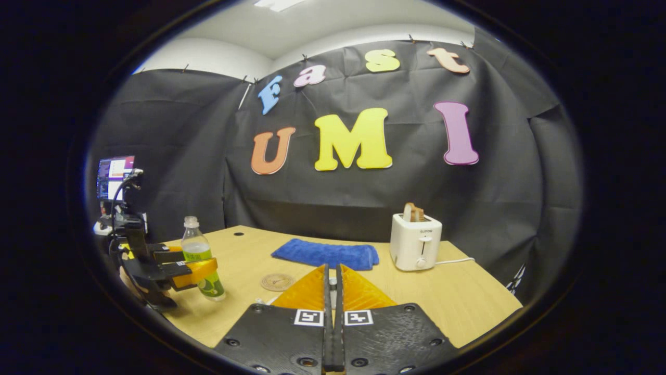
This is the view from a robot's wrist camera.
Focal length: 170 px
**Between point (314, 262) and point (317, 124), which is at greater depth? Tell me briefly.**
Point (317, 124) sits farther back.

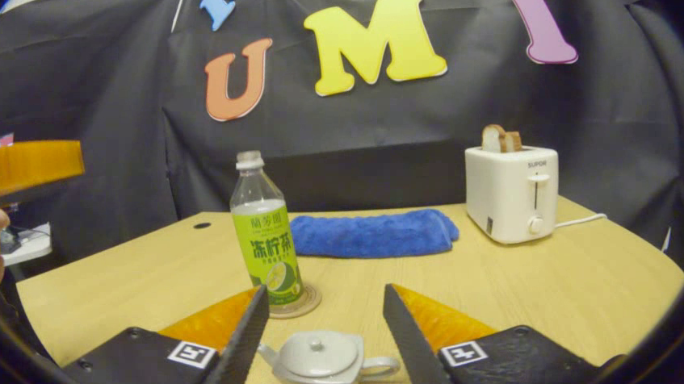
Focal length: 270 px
**Between point (135, 194) and point (259, 160), which is at greater depth? Tell me briefly.**
Point (135, 194) sits farther back.

